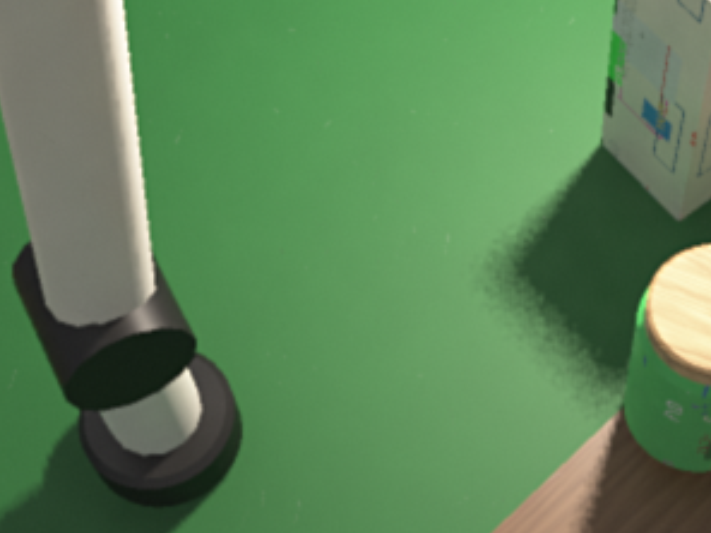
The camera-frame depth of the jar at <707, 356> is 27.0 inches.
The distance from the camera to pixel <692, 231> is 33.6 inches.
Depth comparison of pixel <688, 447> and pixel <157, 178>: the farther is pixel <157, 178>.
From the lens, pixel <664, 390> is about 28.1 inches away.
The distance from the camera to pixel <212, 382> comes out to 31.3 inches.
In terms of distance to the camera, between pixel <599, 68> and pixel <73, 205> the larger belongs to pixel <599, 68>.
